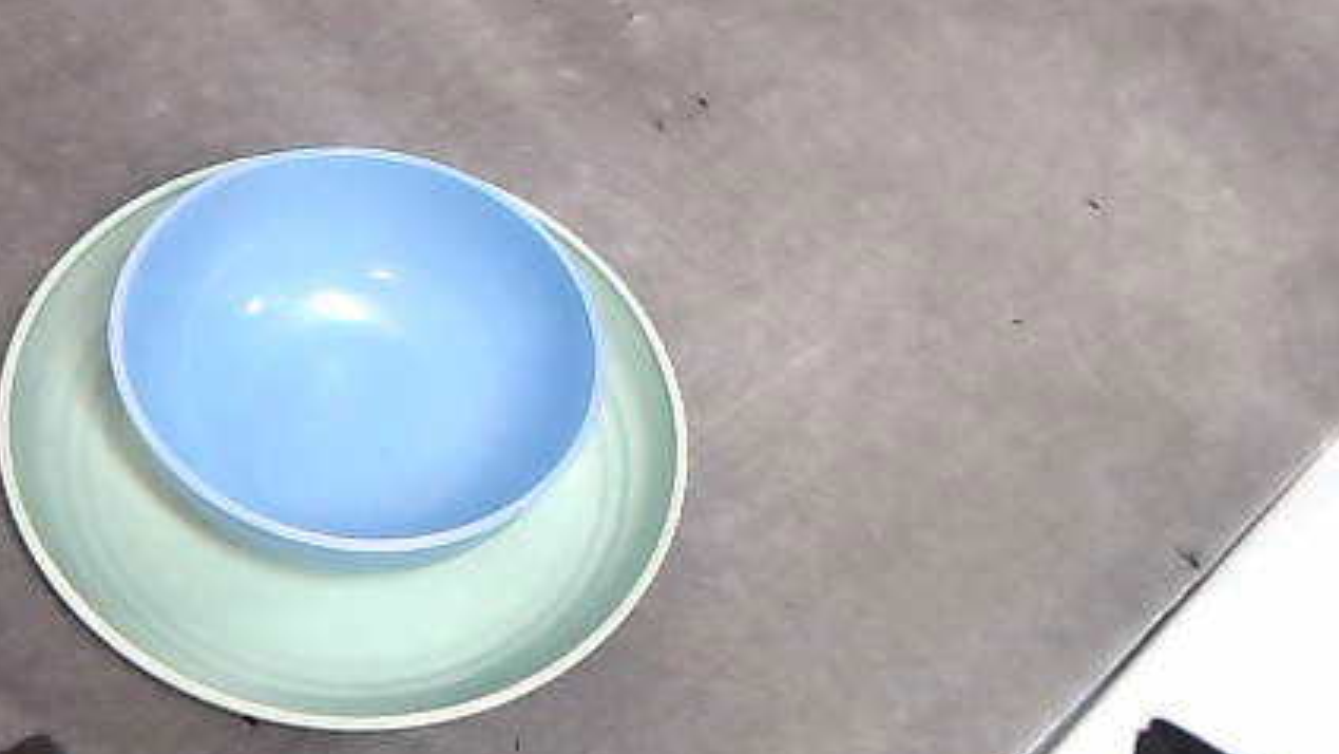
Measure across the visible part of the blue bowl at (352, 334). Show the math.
Actual size: about 13.7 cm
Opposite edges: (110, 319), (597, 383)
Apparent size = sqrt((597 - 110)^2 + (383 - 319)^2) = 491 px
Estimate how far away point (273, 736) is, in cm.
39.7
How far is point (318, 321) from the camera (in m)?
0.453
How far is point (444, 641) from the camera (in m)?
0.409
